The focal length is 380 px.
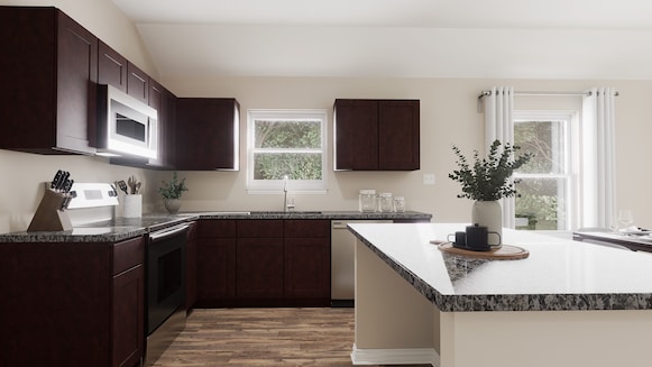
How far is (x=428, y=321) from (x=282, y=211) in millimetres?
2254

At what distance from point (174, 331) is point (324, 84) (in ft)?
9.90

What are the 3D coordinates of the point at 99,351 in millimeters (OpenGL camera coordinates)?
(-1213, -900, -1969)

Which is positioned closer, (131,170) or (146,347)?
(146,347)

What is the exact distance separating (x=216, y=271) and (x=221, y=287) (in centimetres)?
18

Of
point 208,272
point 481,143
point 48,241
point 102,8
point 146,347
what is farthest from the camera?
point 481,143

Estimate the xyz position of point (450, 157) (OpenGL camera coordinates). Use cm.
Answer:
(148, 31, -452)

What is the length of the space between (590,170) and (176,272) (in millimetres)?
4647

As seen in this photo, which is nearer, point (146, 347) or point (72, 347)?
point (72, 347)

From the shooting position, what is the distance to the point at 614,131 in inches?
176

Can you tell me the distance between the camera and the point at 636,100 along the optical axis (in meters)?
4.64

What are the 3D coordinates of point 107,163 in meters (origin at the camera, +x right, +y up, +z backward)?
(-1.83, 0.17, -3.08)

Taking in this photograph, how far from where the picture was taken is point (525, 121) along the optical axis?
15.4ft

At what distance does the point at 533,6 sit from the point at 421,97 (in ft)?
4.54

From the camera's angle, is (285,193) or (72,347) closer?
(72,347)

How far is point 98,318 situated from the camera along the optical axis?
6.47 ft

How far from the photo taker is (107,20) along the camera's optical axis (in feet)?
10.4

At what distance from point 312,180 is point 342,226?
36.9 inches

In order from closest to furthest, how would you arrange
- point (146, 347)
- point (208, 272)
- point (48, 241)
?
1. point (48, 241)
2. point (146, 347)
3. point (208, 272)

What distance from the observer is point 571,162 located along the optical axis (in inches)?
185

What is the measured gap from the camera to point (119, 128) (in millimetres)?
2567

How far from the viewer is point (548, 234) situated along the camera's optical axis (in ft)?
15.1

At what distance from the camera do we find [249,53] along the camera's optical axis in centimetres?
407
